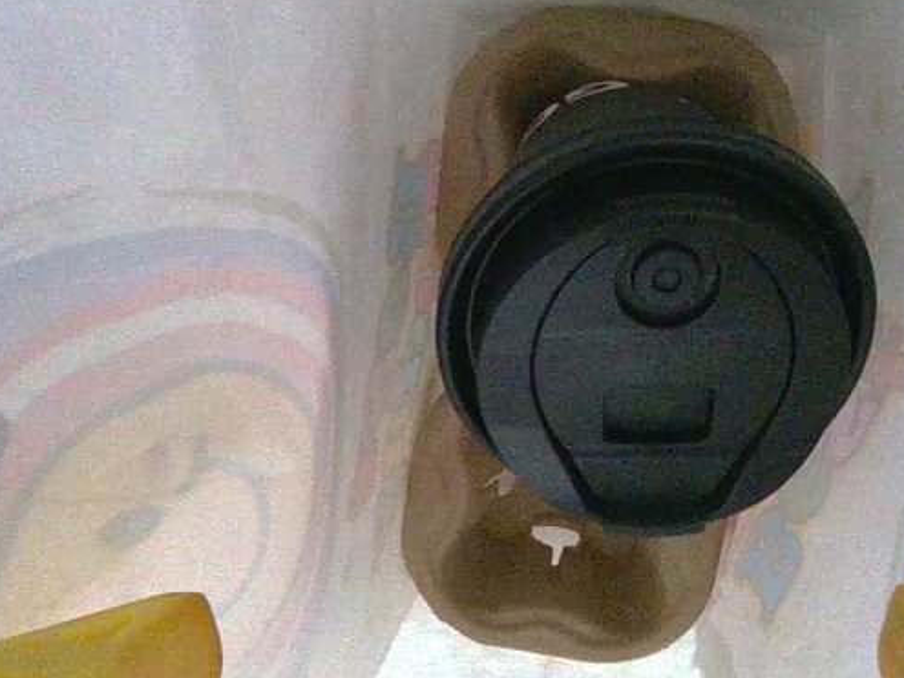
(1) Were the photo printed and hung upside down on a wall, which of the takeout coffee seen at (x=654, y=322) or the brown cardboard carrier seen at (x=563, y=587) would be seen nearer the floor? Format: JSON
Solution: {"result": "the takeout coffee"}
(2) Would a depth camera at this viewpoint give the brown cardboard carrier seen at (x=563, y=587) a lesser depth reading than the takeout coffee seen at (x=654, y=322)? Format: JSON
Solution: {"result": "no"}
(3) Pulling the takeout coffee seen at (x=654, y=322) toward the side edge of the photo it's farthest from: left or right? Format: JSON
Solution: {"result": "left"}
